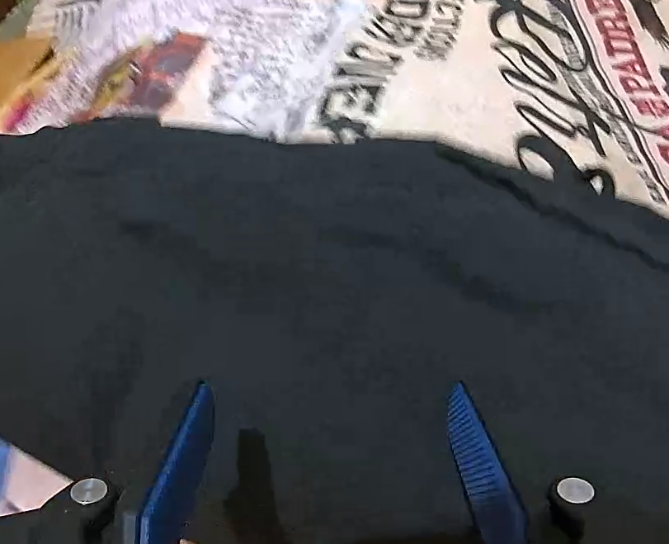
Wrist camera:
what is distance of the surface at (x=357, y=333) to the camera
In mm, please.
Answer:
Approximately 170 mm
how about the bed located at (x=631, y=34), is it farther than 260 mm from the camera
True or false?
Answer:
True
Is it the surface at (x=589, y=157) or the surface at (x=26, y=472) that's closer to the camera?
Answer:
The surface at (x=26, y=472)
Range to the black garment located at (x=342, y=314) in mm?
Answer:
Approximately 174 mm
The surface at (x=151, y=2) closer than 200 mm to the lens? True or false?
Answer:
False
Any idea how far the bed located at (x=631, y=34) is from the black garment located at (x=342, y=314) in mm?
Answer:
Approximately 391 mm
